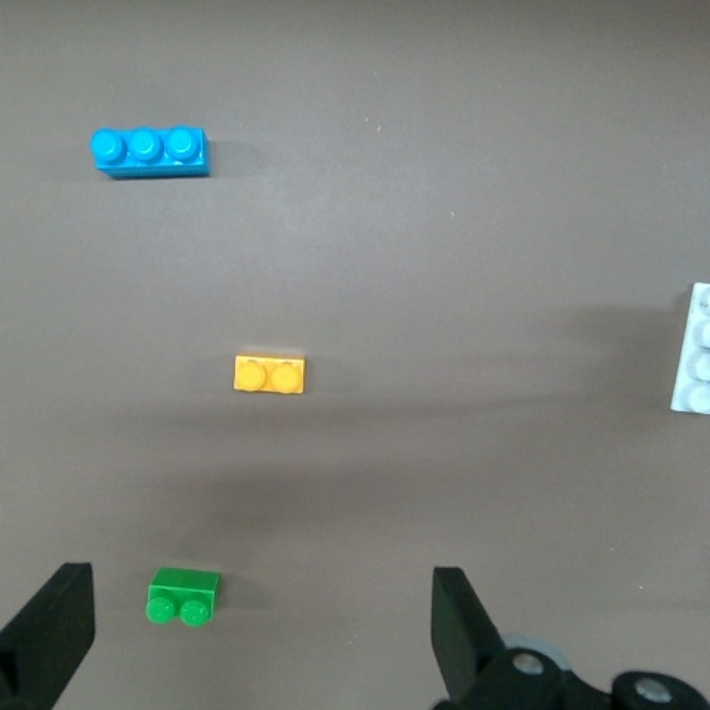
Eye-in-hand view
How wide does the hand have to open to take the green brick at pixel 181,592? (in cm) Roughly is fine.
7 cm
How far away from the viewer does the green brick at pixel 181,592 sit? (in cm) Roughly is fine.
55 cm
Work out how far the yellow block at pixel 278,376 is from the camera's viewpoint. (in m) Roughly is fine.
0.52 m
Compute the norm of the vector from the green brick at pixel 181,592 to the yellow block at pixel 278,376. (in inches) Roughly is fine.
9 in
